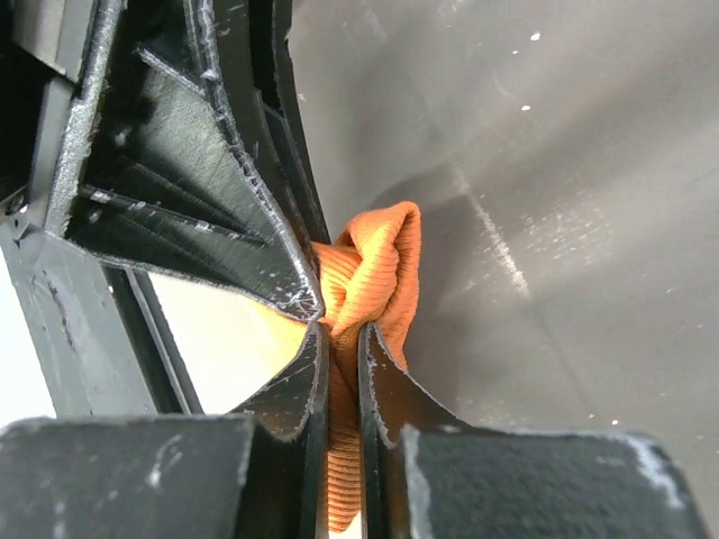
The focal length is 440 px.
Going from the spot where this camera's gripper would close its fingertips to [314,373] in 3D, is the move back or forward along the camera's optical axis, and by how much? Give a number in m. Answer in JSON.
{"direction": "back", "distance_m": 0.051}

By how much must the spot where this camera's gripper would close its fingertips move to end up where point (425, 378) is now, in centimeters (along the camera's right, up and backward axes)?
(2.9, -2.0, -1.9)

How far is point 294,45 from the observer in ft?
0.603

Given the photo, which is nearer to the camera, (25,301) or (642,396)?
(642,396)

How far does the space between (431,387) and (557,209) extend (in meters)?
0.078

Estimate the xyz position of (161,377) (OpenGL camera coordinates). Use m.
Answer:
(-0.123, -0.065, -0.272)

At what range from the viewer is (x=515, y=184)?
14.3 cm

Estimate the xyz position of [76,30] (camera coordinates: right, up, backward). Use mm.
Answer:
(-50, 43, -77)

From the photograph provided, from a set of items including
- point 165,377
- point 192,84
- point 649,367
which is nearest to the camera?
point 192,84

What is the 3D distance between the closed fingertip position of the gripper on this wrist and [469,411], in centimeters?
5.4

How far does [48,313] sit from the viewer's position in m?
0.314

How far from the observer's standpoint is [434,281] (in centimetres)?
16.2

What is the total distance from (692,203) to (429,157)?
80 mm

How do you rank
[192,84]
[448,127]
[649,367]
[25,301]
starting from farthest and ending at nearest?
[25,301] > [448,127] > [649,367] > [192,84]

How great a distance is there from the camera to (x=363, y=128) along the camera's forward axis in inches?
6.70

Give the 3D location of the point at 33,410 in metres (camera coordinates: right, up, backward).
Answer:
(-0.256, -0.108, -0.342)

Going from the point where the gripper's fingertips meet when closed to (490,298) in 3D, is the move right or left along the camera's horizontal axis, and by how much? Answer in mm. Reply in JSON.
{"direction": "right", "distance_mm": 49}

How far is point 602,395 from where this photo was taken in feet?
0.445

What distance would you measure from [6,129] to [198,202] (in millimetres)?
44

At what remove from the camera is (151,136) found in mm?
105

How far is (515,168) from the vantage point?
0.142 meters

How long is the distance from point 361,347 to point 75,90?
0.283 ft

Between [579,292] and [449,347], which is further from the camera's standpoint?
[449,347]

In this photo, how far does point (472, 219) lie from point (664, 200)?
5.5 cm

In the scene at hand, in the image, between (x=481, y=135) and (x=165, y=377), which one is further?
(x=165, y=377)

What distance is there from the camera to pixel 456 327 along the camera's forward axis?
0.521 ft

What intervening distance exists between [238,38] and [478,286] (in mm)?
106
